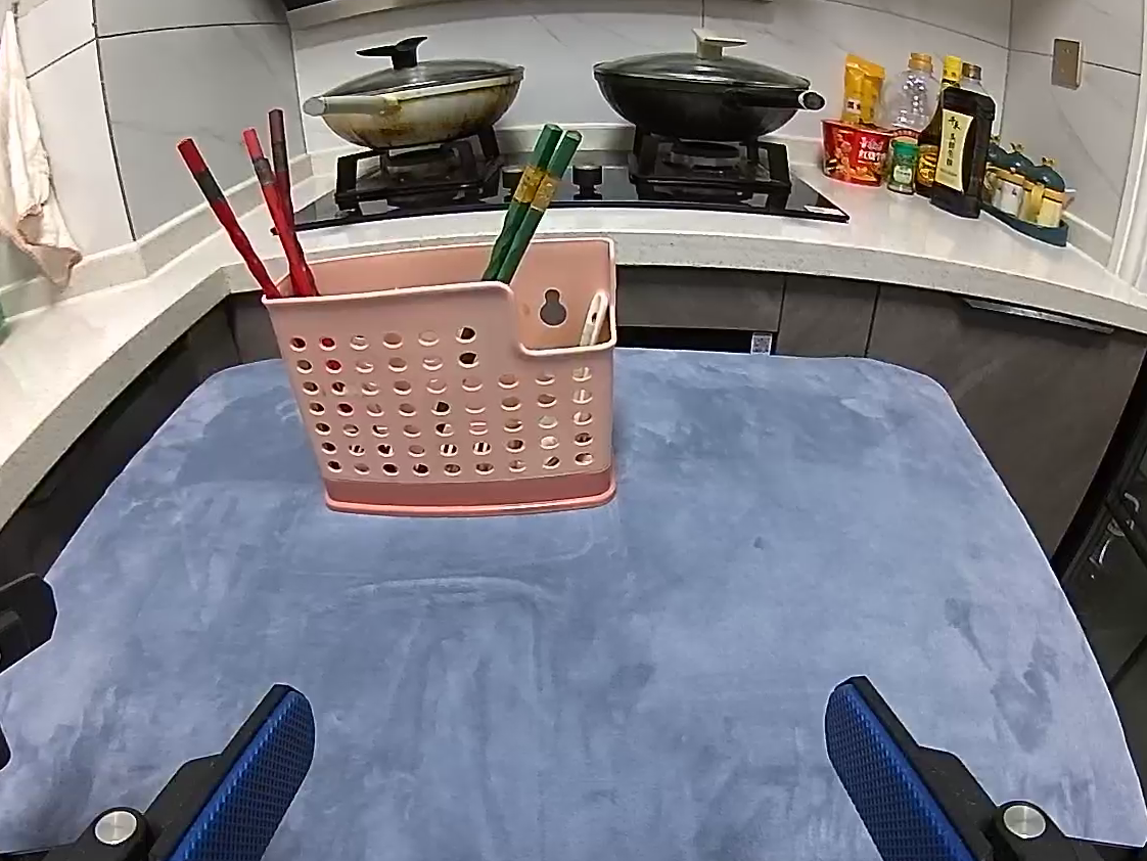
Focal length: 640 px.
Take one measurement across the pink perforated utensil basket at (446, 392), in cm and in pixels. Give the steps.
Real span ≈ 16.1 cm
Opposite edges: (437, 247), (452, 515)
Span in pixels = √((452 − 437)² + (515 − 247)²) = 268 px
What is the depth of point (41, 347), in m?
0.539
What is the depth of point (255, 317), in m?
0.717
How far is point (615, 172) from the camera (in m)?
0.870
